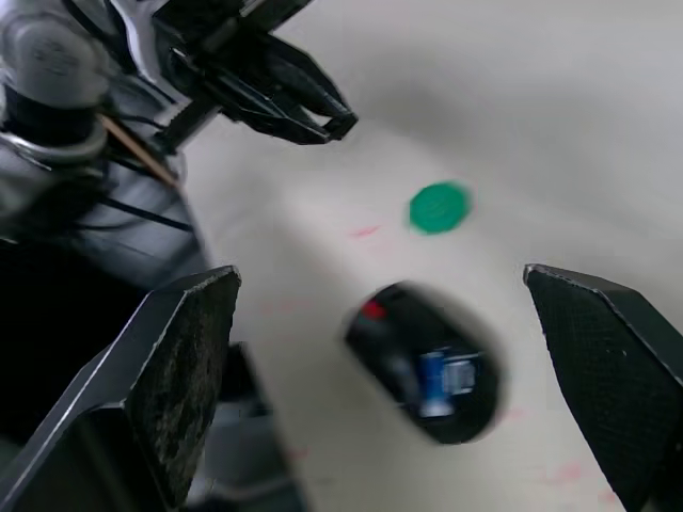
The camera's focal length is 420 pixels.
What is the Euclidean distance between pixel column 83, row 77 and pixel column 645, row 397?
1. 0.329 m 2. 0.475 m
1. 0.329 m
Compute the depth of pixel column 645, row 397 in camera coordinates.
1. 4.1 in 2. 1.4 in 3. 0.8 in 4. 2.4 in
4. 2.4 in
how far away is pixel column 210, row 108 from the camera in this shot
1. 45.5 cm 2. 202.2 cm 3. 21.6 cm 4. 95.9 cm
3. 21.6 cm
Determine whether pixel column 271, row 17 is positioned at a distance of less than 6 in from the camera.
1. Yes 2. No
2. No
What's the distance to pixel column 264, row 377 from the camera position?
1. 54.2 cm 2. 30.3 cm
2. 30.3 cm
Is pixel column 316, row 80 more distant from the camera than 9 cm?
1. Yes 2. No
1. Yes
